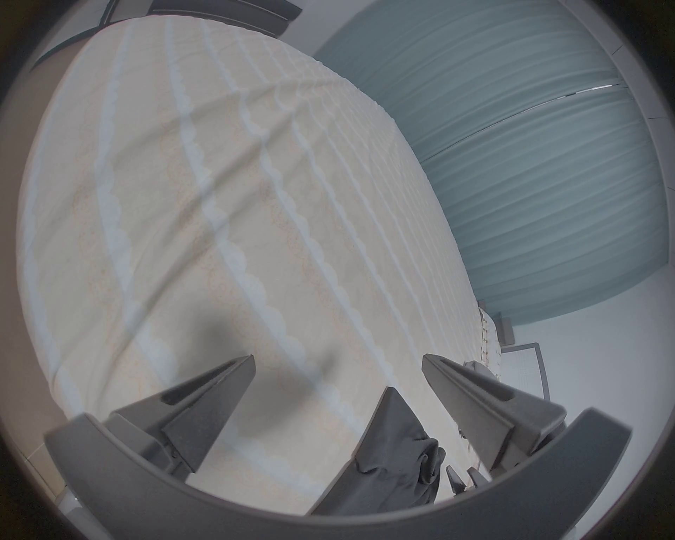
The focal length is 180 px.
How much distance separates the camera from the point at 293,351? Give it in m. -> 0.138 metres
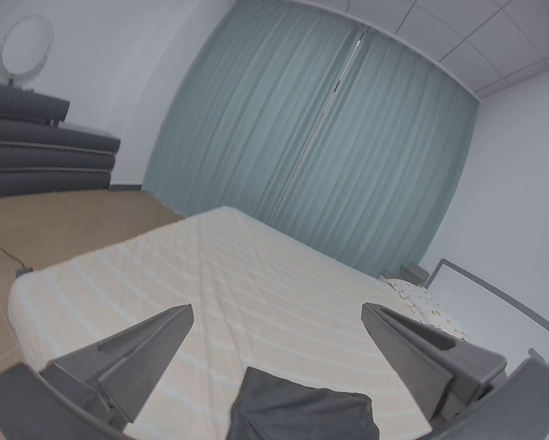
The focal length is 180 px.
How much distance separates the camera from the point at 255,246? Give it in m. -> 0.991 metres
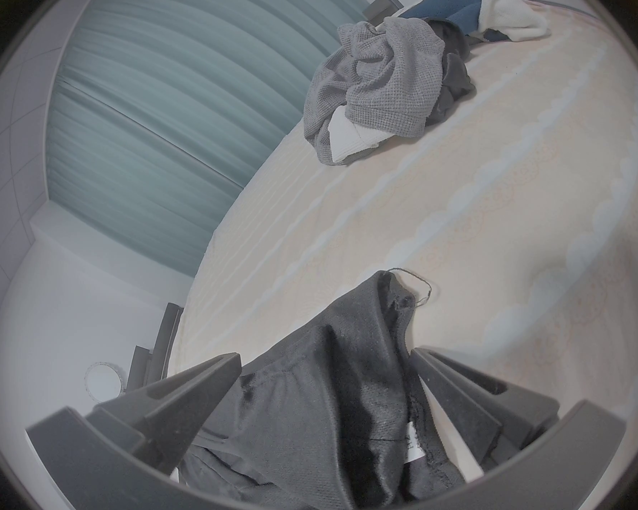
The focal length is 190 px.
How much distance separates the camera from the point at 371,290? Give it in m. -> 0.107 metres
